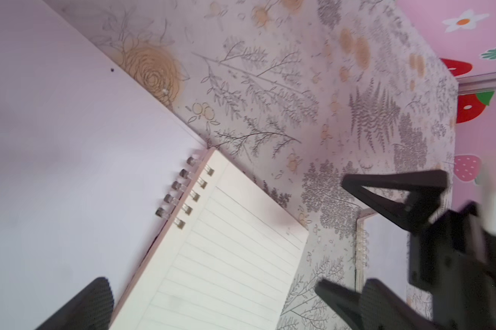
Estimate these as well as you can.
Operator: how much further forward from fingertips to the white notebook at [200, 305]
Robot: It's 0.053 m.
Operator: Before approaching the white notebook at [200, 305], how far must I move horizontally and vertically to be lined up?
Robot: Move the gripper 0.031 m left and 0.095 m down.
